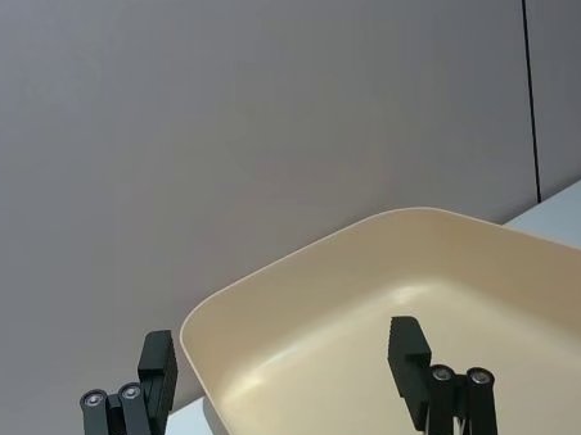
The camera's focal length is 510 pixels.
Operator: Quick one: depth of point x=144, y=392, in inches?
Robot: 6.1 in
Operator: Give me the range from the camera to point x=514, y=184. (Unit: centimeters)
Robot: 55.3 cm
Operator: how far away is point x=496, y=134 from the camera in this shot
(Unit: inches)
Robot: 20.5 in
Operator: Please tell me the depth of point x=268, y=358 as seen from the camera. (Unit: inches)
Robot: 16.5 in
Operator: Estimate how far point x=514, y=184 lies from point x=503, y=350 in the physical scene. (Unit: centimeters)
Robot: 23.5 cm
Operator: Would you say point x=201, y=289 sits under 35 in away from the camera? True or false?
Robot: True
